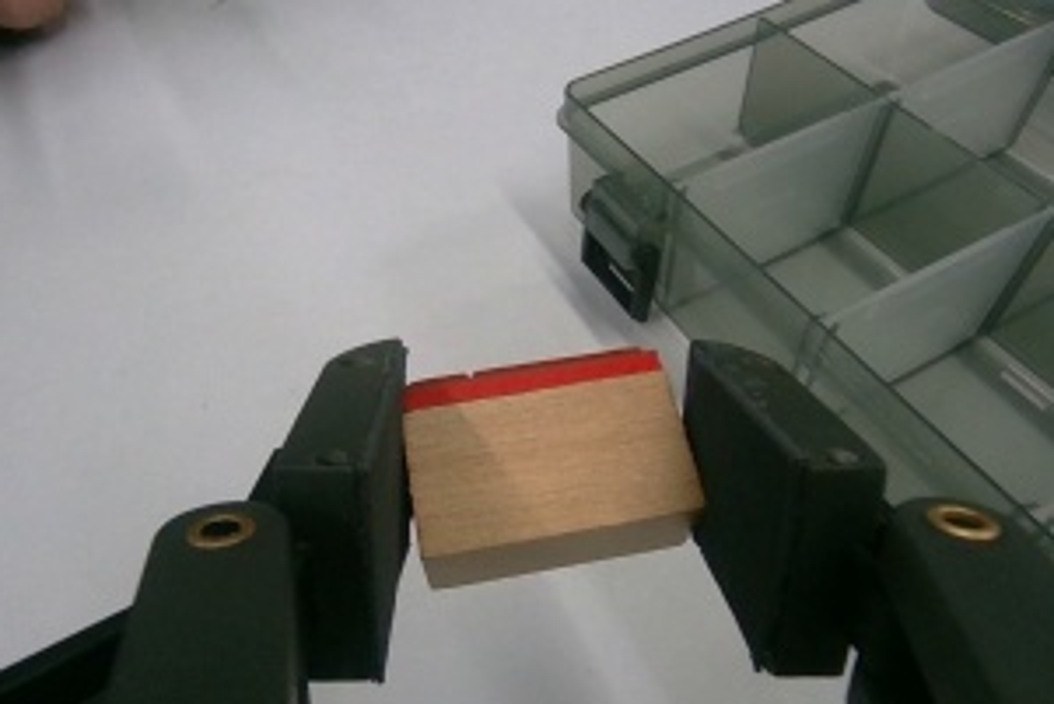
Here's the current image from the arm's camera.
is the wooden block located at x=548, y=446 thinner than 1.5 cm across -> No.
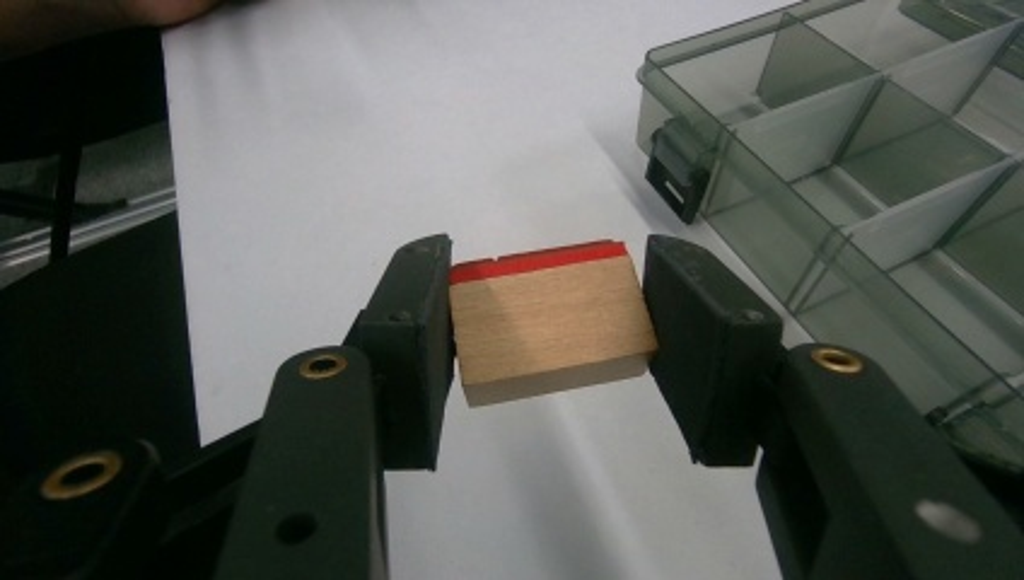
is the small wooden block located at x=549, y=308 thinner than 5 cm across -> Yes.
